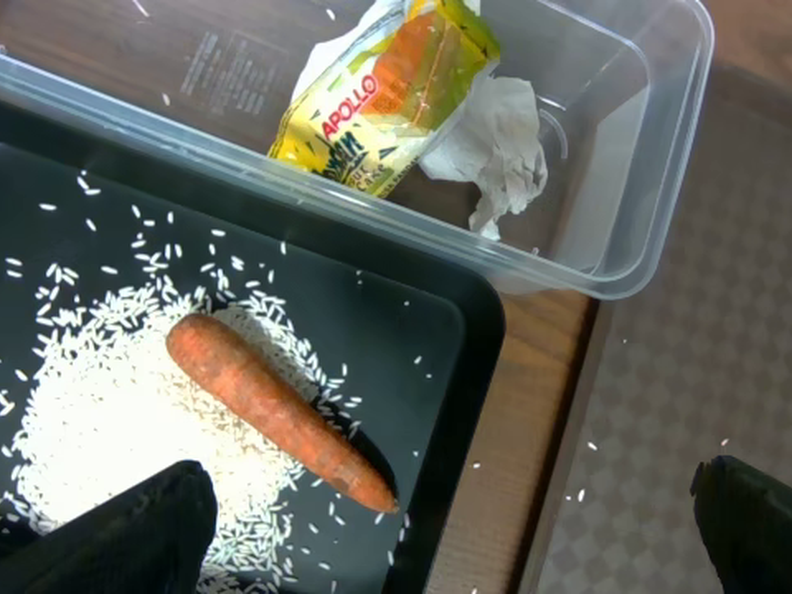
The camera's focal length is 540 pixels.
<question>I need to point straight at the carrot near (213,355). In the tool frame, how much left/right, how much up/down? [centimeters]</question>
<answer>The alignment correction needed for the carrot near (213,355) in the tool frame is 10.0 cm to the left and 4.9 cm down.</answer>
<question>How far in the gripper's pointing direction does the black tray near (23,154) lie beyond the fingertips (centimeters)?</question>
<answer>18.0 cm forward.</answer>
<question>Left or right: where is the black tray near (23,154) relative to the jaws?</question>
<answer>The black tray near (23,154)? left.</answer>
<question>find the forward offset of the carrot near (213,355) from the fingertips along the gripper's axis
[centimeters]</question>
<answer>Still 12.2 cm.</answer>
